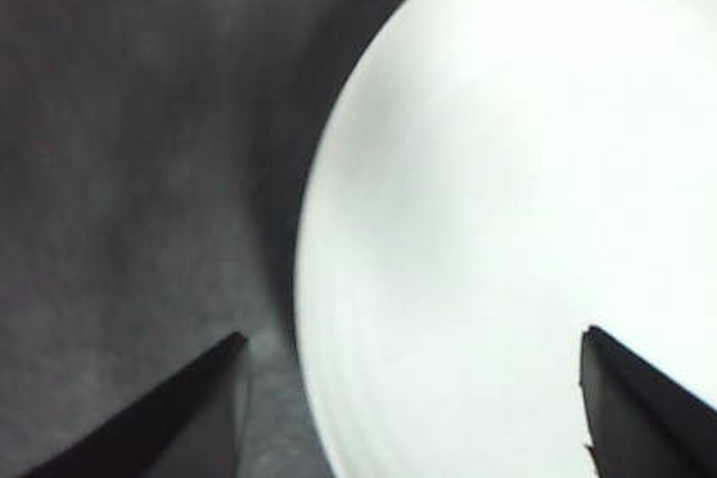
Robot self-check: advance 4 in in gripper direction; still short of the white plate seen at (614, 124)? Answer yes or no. yes
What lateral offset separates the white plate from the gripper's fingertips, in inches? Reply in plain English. About 2.4 in right.
